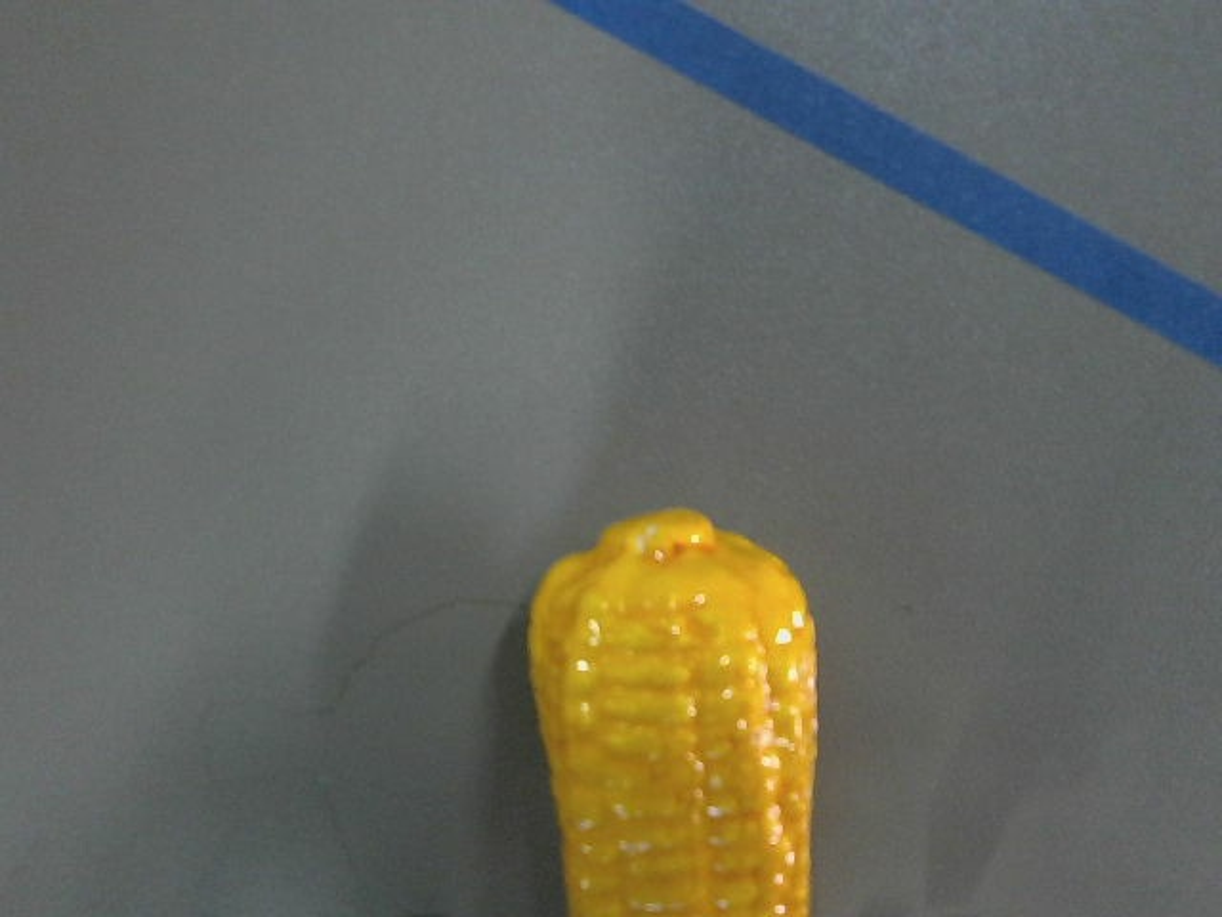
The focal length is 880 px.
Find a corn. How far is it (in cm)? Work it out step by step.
Position in the image: (673, 631)
Edge pixels: (539, 712), (814, 712)
Size in pixels = 814 - 539 = 275 px
Actual size ≈ 3.8 cm
Depth = focal length * actual size / size in pixels = 880 * 3.8 / 275 = 12.2 cm
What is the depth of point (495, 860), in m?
0.160
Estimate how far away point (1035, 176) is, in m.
0.145
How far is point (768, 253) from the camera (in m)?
0.147
